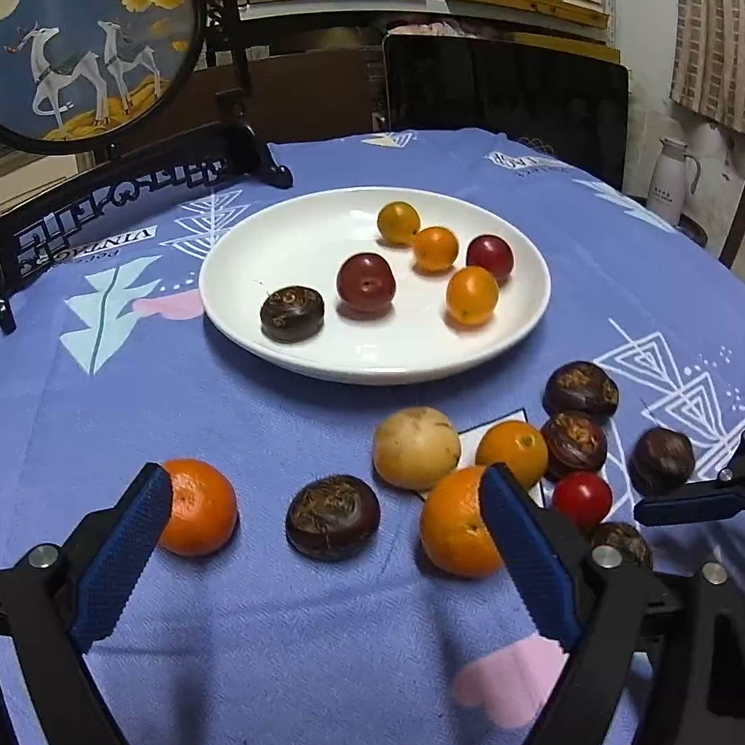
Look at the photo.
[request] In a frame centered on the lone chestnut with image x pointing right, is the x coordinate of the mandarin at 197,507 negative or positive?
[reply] Negative.
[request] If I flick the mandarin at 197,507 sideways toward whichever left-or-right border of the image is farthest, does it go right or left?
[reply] Right.
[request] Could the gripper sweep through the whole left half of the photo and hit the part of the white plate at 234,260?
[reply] Yes.
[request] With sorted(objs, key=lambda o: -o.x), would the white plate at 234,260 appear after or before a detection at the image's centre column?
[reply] After.
